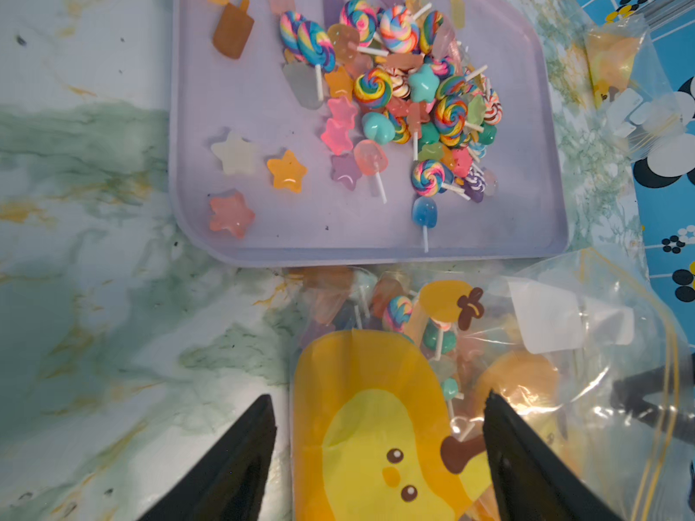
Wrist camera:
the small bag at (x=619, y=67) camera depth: 40.8 centimetres
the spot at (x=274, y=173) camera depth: 16.9 centimetres
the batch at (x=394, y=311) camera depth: 16.2 centimetres
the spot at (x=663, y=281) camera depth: 52.8 centimetres
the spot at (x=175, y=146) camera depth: 14.2 centimetres
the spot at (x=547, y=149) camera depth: 33.4 centimetres
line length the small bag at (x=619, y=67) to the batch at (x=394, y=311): 56.6 centimetres
